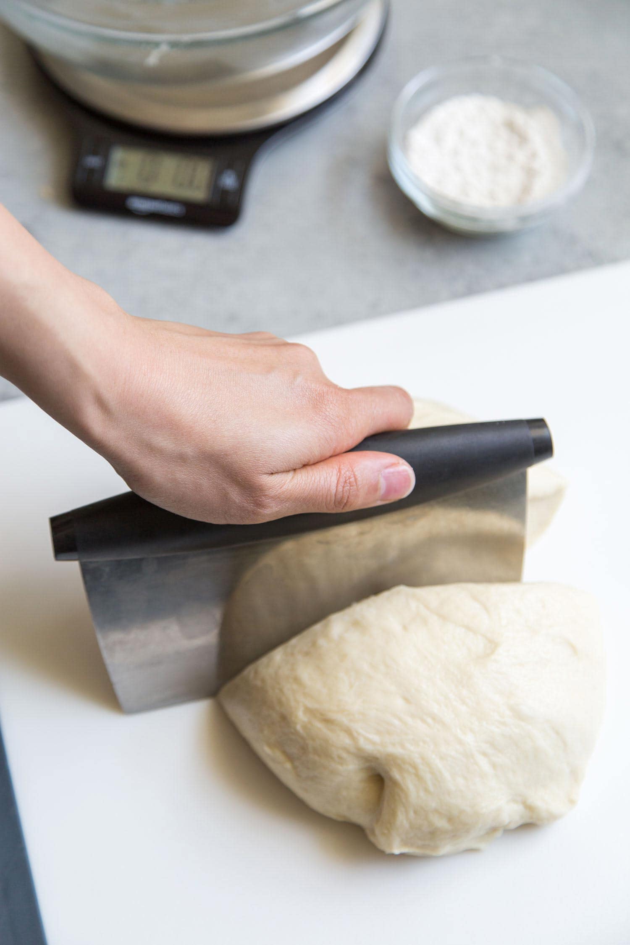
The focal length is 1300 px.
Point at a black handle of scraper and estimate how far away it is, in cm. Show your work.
Location: (420, 450)
Edge pixels: (54, 548), (549, 439)
Size in pixels = sqrt((549 - 54)^2 + (548 - 439)^2) = 507 px
Real size: about 14.9 cm
Distance from the camera = focal length * real size / size in pixels = 1300 * 14.9 / 507 = 38.2 cm
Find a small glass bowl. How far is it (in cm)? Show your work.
Location: (508, 90)
Edge pixels: (389, 145), (593, 131)
Size in pixels = sqrt((593 - 389)^2 + (145 - 131)^2) = 204 px
Real size: about 8.9 cm
Distance from the camera = focal length * real size / size in pixels = 1300 * 8.9 / 204 = 56.7 cm
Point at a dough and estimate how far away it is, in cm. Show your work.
Location: (431, 712)
Edge pixels: (245, 734), (602, 689)
Size in pixels = sqrt((602 - 245)^2 + (734 - 689)^2) = 360 px
Real size: about 10.8 cm
Distance from the camera = focal length * real size / size in pixels = 1300 * 10.8 / 360 = 39.0 cm
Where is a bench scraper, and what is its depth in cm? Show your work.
Location: (293, 560)
Edge pixels: (96, 624), (549, 454)
Size in pixels = sqrt((549 - 96)^2 + (624 - 454)^2) = 484 px
Real size: about 14.9 cm
Distance from the camera = focal length * real size / size in pixels = 1300 * 14.9 / 484 = 40.0 cm
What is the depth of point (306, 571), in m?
0.406
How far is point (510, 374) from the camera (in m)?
0.490
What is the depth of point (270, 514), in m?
0.371
